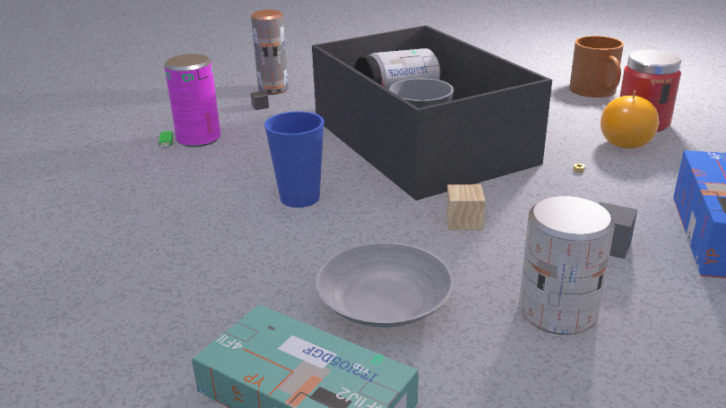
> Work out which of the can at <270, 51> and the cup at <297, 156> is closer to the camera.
The cup
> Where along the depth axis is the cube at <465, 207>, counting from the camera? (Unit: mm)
807 mm
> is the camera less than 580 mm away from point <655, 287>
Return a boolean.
False
